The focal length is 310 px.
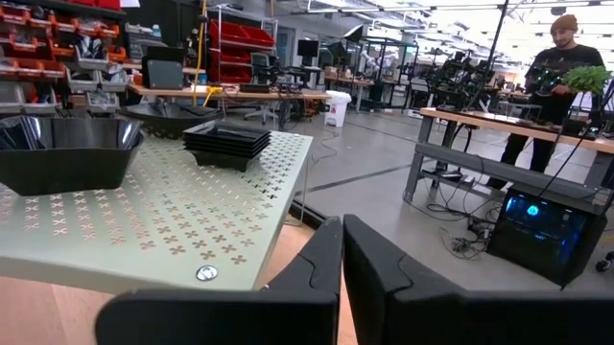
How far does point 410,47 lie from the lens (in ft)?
15.601

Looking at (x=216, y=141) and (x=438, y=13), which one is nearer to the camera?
(x=216, y=141)

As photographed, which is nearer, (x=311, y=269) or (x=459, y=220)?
(x=311, y=269)

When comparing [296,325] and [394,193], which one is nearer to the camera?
[296,325]

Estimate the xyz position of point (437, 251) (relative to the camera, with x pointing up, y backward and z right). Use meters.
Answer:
(-0.521, -2.089, 0.880)

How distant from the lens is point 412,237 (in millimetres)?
2229

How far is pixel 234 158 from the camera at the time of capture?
0.896 feet

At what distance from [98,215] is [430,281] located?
0.187 m

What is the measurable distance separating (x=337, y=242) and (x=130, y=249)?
12.0 centimetres

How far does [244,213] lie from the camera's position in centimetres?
19.8

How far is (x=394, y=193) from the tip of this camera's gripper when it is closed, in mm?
2940

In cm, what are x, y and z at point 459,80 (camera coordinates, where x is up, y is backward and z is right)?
(63.3, -206.9, 101.5)

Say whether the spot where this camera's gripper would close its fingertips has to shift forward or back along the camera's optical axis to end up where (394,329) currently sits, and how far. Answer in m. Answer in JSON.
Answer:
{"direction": "back", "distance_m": 0.053}

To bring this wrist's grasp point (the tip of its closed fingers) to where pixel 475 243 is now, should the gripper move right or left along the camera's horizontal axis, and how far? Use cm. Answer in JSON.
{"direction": "right", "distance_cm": 121.9}

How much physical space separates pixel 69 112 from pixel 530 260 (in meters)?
3.023

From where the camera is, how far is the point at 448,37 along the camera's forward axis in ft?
15.207

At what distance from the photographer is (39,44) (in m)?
1.700

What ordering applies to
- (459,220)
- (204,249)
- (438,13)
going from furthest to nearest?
(438,13)
(459,220)
(204,249)

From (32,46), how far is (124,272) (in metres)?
2.220

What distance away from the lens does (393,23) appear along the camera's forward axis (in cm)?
472.3

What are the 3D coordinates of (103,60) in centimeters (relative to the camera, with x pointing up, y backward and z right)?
(66.8, -180.9, -120.2)

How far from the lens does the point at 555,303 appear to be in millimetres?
33

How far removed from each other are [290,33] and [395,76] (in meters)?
1.773

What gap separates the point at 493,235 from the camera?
2.203m

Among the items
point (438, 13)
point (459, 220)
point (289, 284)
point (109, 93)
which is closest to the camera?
point (289, 284)

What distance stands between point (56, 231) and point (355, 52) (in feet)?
16.818

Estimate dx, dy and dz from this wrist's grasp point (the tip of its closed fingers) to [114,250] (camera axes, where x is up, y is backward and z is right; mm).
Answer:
(-19, -41, -105)
